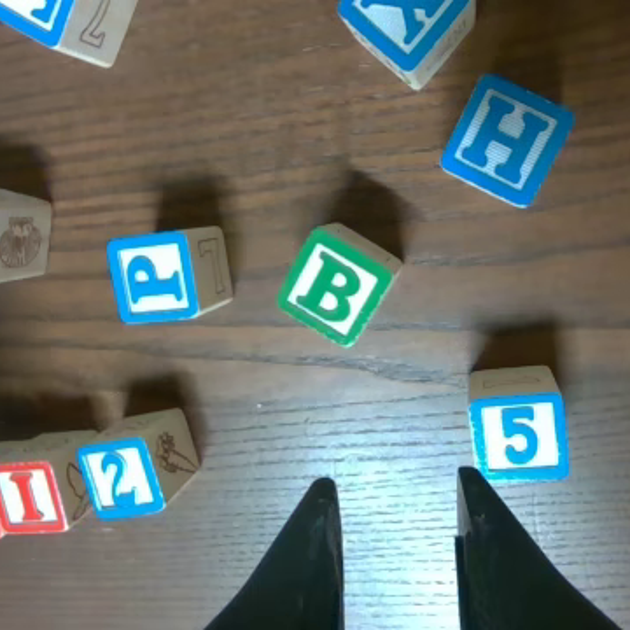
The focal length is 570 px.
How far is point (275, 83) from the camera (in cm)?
20.3
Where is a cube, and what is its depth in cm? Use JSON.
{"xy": [342, 277], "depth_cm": 18.3}
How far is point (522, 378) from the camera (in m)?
0.20
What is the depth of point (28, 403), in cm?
24.5
